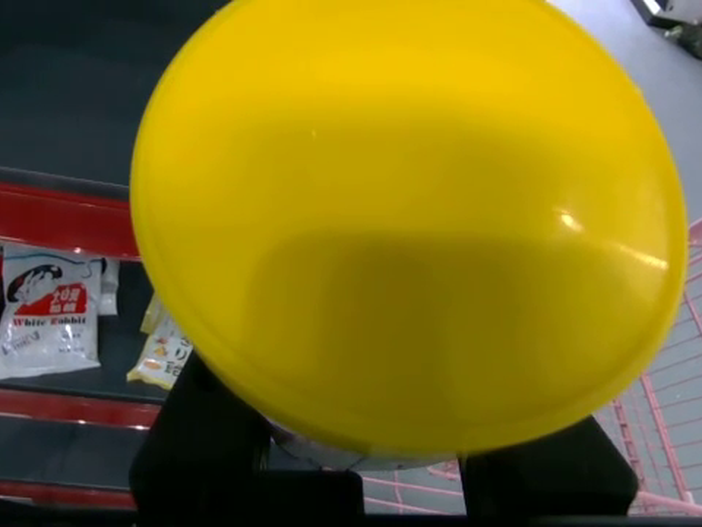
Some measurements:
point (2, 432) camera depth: 86.9cm.
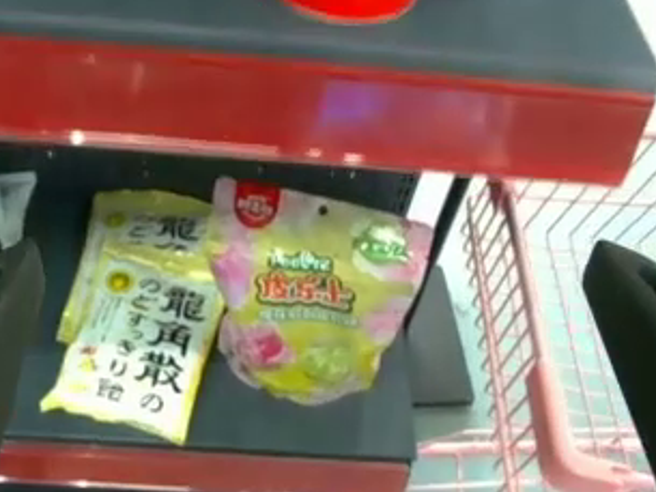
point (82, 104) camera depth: 27.9cm.
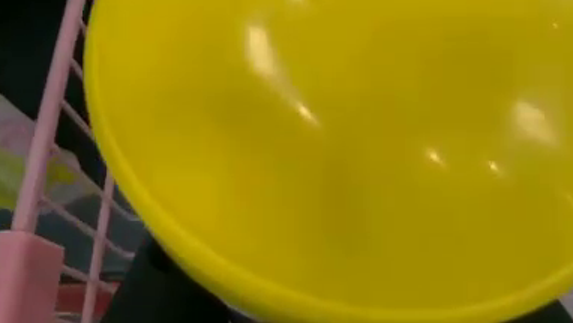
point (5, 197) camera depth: 36.4cm.
